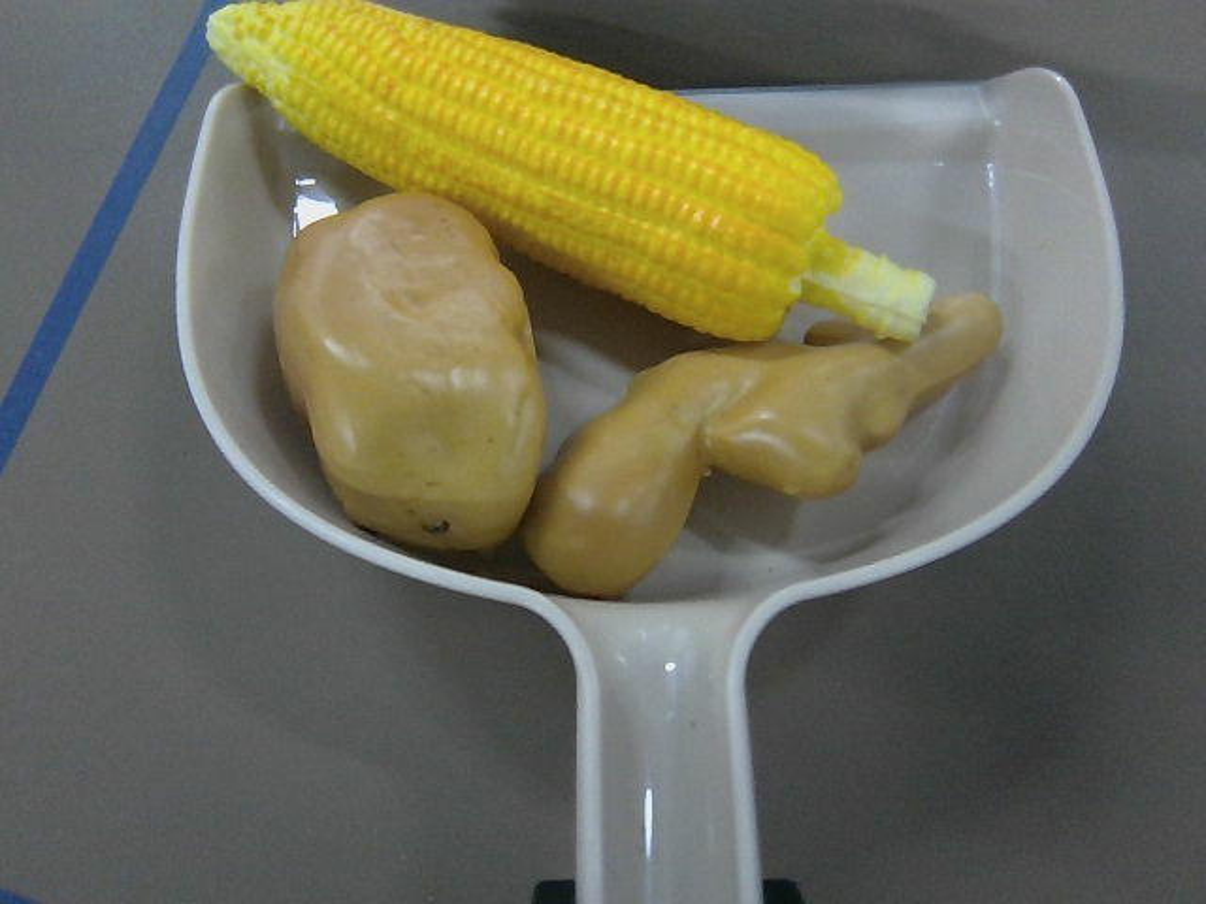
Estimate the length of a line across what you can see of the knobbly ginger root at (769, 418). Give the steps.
True size ≈ 13.3 cm
Edge pixels: (522, 535), (997, 311)
Size in the image = √((997 - 522)² + (535 - 311)²) = 525 px
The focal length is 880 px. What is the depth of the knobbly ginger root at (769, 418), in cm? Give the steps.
Depth = focal length · true size / size in the image = 880 · 13.3 / 525 = 22.3 cm
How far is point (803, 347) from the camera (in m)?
0.22
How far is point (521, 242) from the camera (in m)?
0.22
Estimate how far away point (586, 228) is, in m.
0.21
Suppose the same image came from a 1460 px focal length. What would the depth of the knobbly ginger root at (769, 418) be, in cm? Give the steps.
Depth = focal length · true size / size in the image = 1460 · 13.3 / 525 = 37.0 cm
